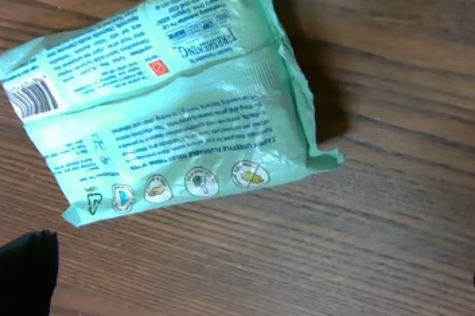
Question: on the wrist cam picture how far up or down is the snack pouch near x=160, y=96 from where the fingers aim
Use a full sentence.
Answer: In the gripper's frame, the snack pouch near x=160, y=96 sits relative to its pointing line, up or down, at 0.011 m up.

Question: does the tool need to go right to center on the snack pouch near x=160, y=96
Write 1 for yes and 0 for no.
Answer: 0

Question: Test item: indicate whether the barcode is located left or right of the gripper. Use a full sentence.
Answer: To bring the tool in line with the barcode, nudge it left.

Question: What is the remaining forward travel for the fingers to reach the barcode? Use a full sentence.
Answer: The gripper's remaining advance to be level with the barcode is 0.073 m.

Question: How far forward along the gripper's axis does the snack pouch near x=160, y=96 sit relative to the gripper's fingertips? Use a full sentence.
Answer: Along the tool axis, the snack pouch near x=160, y=96 sits beyond the tool tip by 0.059 m.

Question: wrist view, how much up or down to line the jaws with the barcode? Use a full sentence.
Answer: Measured in the wrist cam image, the barcode's vertical distance from the end effector's aim line is 0.004 m up.

